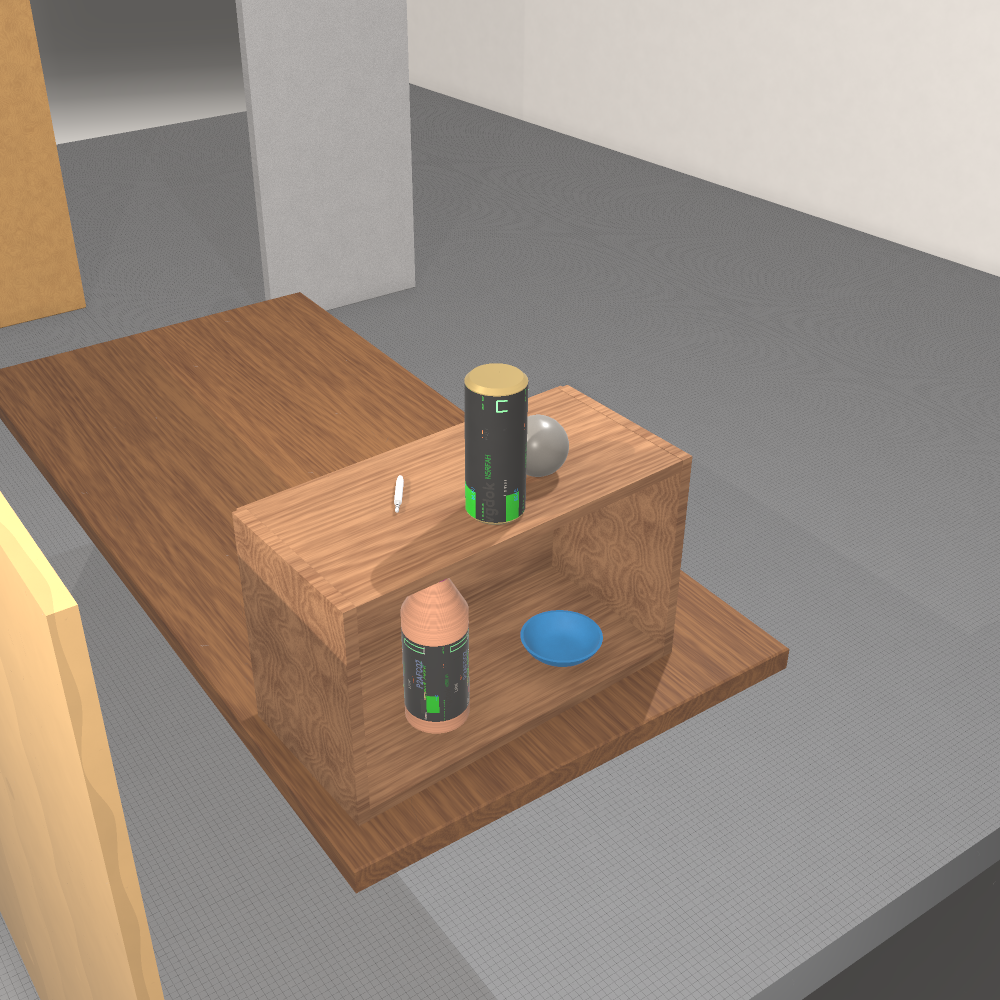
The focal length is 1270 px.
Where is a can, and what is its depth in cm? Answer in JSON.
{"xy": [495, 443], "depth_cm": 105.8}
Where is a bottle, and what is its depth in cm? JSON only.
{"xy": [436, 658], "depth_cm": 116.4}
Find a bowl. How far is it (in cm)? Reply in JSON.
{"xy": [561, 637], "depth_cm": 133.1}
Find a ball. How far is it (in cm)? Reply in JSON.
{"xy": [545, 446], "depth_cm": 113.8}
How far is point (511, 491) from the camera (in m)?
1.09
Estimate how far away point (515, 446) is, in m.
1.07
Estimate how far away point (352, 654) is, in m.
1.03
